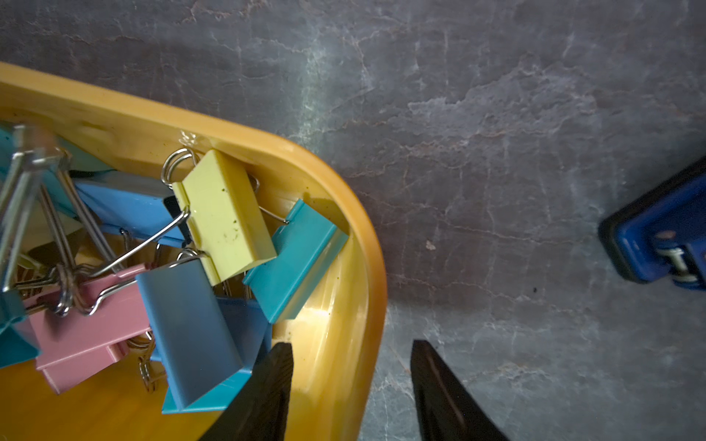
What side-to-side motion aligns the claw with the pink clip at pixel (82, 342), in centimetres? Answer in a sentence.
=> The arm's lateral step to align the jaws with the pink clip at pixel (82, 342) is 13 centimetres left.
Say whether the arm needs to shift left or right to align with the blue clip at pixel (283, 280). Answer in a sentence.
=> Measured against the claw, the blue clip at pixel (283, 280) lies left.
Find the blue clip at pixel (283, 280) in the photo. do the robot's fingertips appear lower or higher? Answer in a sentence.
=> In the photo, the robot's fingertips appear lower than the blue clip at pixel (283, 280).
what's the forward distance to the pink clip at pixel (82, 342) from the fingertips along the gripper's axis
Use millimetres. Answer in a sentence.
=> Measured along the approach axis, the fingertips are short of the pink clip at pixel (82, 342) by 15 millimetres.
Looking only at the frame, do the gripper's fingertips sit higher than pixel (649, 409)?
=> Yes.
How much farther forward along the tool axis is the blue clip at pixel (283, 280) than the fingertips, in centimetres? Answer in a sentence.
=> Measured along the approach axis, the fingertips are short of the blue clip at pixel (283, 280) by 3 centimetres.
